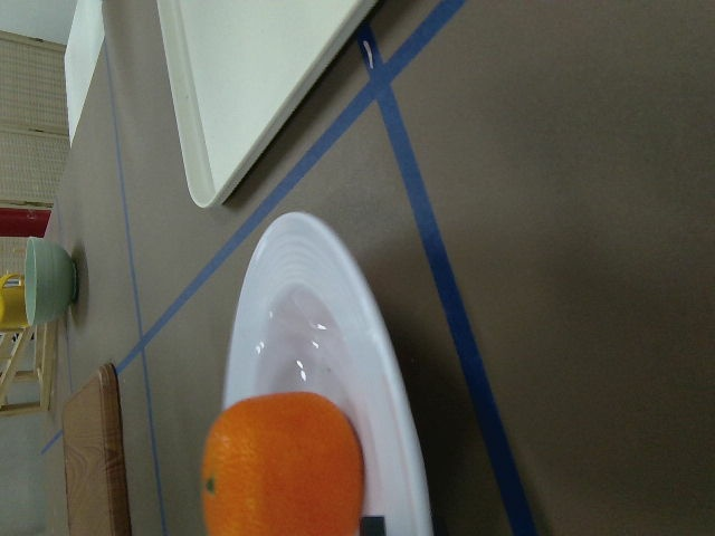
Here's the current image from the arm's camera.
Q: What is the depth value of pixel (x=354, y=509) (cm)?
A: 19.0 cm
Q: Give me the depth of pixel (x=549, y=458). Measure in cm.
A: 16.6 cm
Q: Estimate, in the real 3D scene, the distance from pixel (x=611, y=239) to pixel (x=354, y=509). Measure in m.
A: 0.129 m
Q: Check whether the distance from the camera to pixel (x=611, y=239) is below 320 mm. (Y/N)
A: Y
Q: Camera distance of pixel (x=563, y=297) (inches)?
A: 6.4 in
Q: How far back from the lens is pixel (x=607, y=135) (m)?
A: 0.152 m
